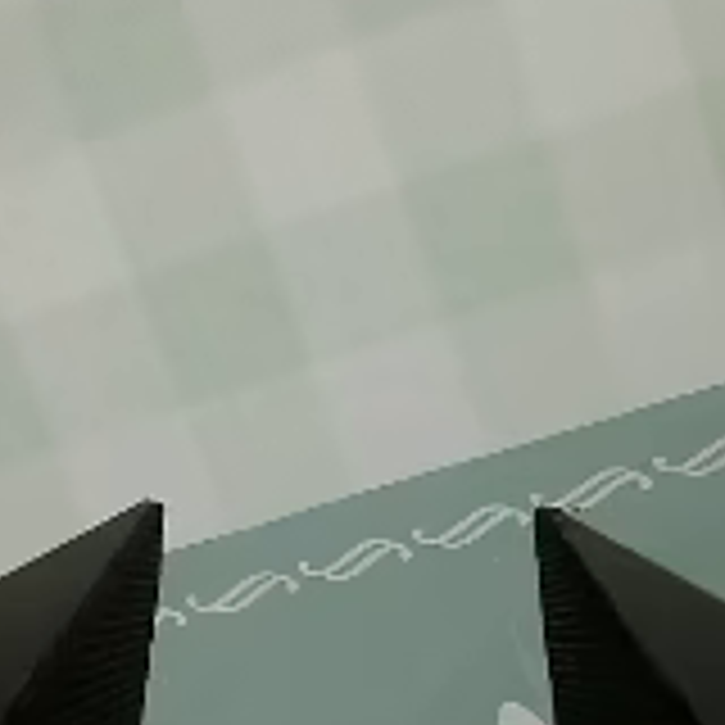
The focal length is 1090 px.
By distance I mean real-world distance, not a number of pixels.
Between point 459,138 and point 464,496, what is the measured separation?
0.097m

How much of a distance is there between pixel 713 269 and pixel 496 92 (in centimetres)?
7.3

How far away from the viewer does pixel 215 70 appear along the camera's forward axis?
0.938 feet

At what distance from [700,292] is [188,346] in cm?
13.8

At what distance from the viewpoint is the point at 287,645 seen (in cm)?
31.5

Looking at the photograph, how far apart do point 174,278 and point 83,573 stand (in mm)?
198

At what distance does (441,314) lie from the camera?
29.2 centimetres

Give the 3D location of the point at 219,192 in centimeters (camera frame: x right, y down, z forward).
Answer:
(-3.8, -4.5, 29.2)

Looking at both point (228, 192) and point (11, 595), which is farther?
point (228, 192)

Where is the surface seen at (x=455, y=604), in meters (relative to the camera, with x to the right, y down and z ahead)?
(0.026, 0.069, 0.307)

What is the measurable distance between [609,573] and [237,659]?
0.236m

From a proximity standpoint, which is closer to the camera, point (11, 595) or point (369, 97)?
point (11, 595)

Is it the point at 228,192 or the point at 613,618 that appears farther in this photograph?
the point at 228,192

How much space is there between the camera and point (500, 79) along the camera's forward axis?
0.279m

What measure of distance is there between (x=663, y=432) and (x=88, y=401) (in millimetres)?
159

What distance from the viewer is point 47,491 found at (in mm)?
314

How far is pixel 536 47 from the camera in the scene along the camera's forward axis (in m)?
0.276

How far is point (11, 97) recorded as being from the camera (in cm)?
29.3

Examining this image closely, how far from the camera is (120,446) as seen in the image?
0.309 metres

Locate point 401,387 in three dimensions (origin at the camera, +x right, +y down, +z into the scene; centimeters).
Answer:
(1.1, 0.7, 29.7)

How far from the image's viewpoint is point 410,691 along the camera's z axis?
31.4 centimetres
